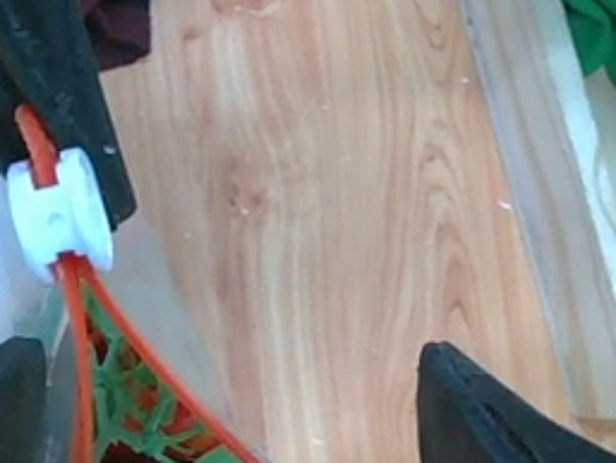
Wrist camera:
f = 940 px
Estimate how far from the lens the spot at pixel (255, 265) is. Approximately 40.8 centimetres.
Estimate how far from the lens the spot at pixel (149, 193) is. Approximately 39.3 centimetres.
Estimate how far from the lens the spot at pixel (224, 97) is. Approximately 41.3 centimetres.
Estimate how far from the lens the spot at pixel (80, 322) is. Approximately 11.7 centimetres.
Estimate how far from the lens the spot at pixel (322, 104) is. Approximately 43.1 centimetres.
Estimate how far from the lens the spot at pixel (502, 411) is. Approximately 11.2 centimetres.
